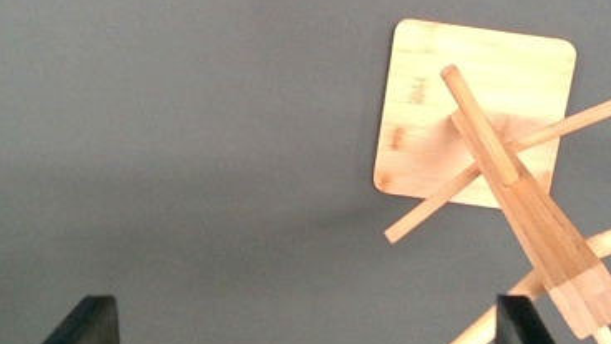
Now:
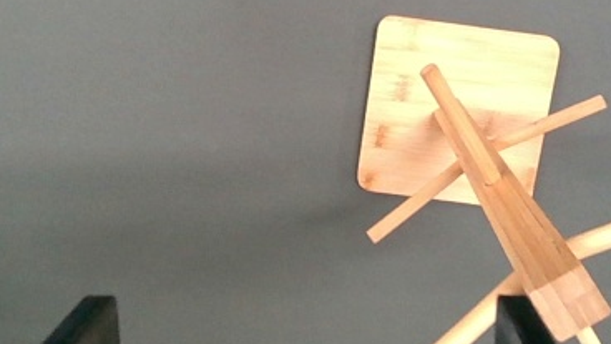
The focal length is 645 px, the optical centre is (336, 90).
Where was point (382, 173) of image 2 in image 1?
[399, 175]
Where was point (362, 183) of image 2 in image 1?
[378, 185]
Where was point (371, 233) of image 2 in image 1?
[388, 234]
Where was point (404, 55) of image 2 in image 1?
[421, 58]
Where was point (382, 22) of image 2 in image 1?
[399, 25]
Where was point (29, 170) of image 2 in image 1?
[49, 169]
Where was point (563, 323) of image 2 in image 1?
[583, 320]
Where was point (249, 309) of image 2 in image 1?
[265, 310]
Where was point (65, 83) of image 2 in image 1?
[86, 84]
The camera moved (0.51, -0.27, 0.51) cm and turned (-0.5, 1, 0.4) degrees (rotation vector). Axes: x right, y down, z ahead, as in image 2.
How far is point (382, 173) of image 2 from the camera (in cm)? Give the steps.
Same point in image 1: (399, 175)
Lens distortion: small
With the camera's turn undone = (399, 175) rotated by (0.5, -1, -0.4) degrees = (388, 169)
Shift in x = 388 - 382 = 6 px, too small to triangulate
Depth by eye: about 58.6 cm
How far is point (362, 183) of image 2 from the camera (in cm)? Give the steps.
Same point in image 1: (378, 185)
Lens distortion: small
With the camera's turn undone = (378, 185) rotated by (0.5, -1, -0.4) degrees = (367, 179)
Shift in x = 367 - 362 = 5 px, too small to triangulate
Depth by eye: about 58.8 cm
